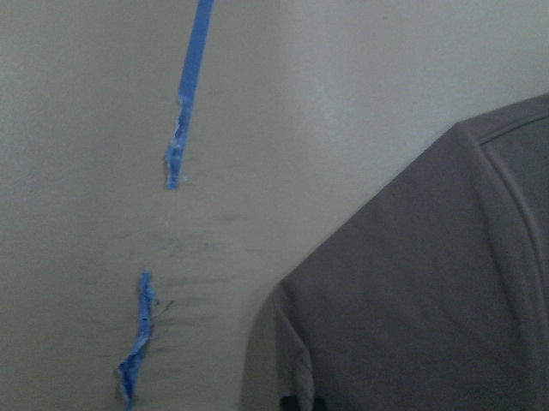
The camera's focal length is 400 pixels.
Compare the depth of the point at (186, 221) and the point at (319, 61); which is closer to the camera?
A: the point at (186, 221)
B: the point at (319, 61)
Answer:
A
Compare the depth of the point at (417, 74) and the point at (461, 243); which is closer to the camera?
A: the point at (461, 243)
B: the point at (417, 74)
Answer:
A
Compare the depth of the point at (205, 74) and the point at (108, 278); which is closer to the camera?
A: the point at (205, 74)
B: the point at (108, 278)
Answer:
B
distance camera the point at (188, 78)
A: 23.9 cm
B: 81.6 cm
C: 150.8 cm
D: 44.2 cm
Answer:
A
I'd like to know the distance between the point at (188, 78) and the point at (205, 74). (Unit: cm)
Answer:
1.1 cm
Quick check: how far is the point at (461, 243) from the point at (108, 278)?
A: 25.9 cm
B: 17.7 cm
Answer:
B
How far would I have to move to get from the point at (319, 61) to the point at (186, 221) in a straight line?
A: 13.3 cm
B: 23.8 cm
C: 7.4 cm
Answer:
A
